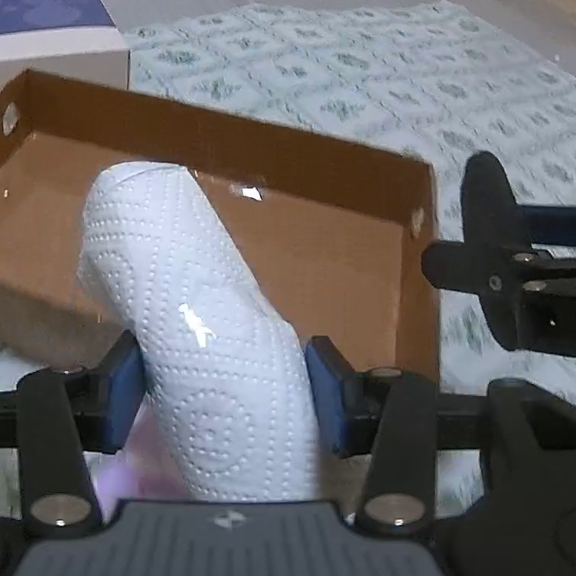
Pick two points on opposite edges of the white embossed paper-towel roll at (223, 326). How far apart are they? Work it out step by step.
Real size ~ 3.4 cm
Edge pixels: (147, 367), (268, 303)
Apparent size = sqrt((268 - 147)**2 + (367 - 303)**2) = 137 px
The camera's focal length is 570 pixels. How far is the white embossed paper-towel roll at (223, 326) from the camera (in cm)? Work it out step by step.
Depth = focal length * real size / apparent size = 570 * 3.4 / 137 = 14.1 cm
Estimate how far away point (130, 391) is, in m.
0.118
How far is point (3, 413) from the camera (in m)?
0.090
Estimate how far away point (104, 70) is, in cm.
50.3
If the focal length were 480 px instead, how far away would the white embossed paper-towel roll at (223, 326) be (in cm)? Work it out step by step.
Depth = focal length * real size / apparent size = 480 * 3.4 / 137 = 11.9 cm
